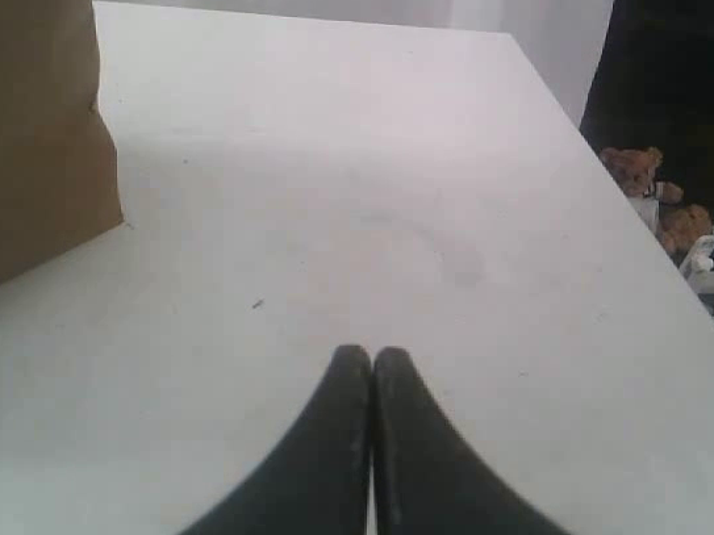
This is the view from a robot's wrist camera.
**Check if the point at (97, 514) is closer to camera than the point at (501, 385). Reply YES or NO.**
YES

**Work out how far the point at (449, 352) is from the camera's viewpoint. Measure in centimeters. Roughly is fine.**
about 34 cm

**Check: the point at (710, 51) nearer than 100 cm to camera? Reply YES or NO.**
NO

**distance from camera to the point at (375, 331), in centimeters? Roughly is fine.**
about 34 cm

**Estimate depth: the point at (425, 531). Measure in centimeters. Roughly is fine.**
about 7 cm

